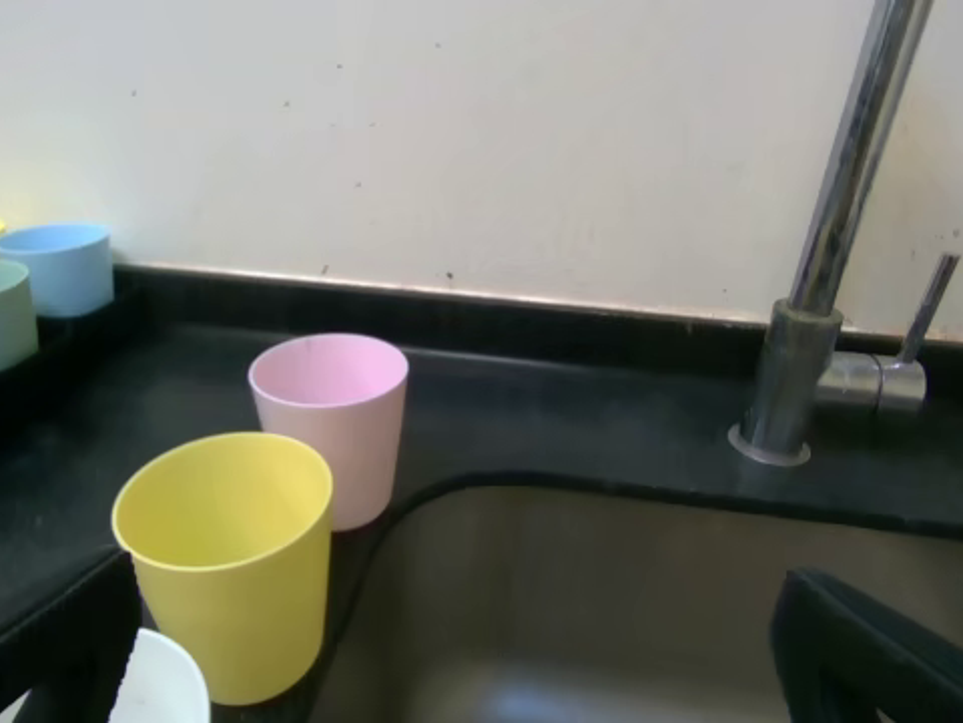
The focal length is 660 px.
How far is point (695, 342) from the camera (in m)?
0.481
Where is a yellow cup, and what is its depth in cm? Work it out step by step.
Pixel: (221, 519)
Edge pixels: (194, 442), (300, 676)
Apparent span = sqrt((300 - 194)^2 + (676 - 442)^2) = 257 px
Physical span ≈ 10.0 cm
Distance from the camera = focal length * physical span / apparent span = 660 * 10.0 / 257 = 25.7 cm
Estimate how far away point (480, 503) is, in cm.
38.4
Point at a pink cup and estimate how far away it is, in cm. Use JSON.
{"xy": [330, 378], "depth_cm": 36.2}
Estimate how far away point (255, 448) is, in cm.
26.8
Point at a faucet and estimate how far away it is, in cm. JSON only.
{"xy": [807, 374], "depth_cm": 37.5}
